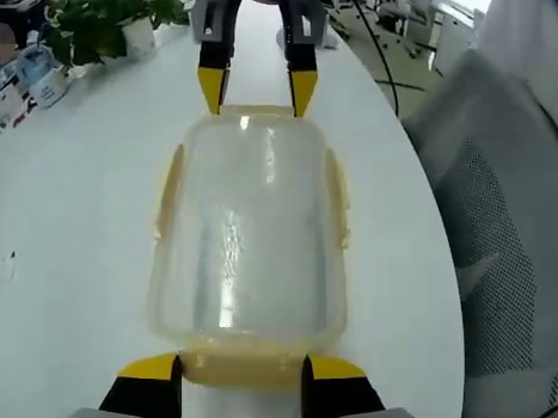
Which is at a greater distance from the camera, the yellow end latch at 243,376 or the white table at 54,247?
The white table
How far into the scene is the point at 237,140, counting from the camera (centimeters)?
20.2 cm
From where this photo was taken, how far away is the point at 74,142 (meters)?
0.342 m
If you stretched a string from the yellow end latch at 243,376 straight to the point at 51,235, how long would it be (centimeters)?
32.8 cm
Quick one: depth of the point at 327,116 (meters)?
0.336 m
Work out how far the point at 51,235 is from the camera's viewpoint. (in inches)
9.4 in
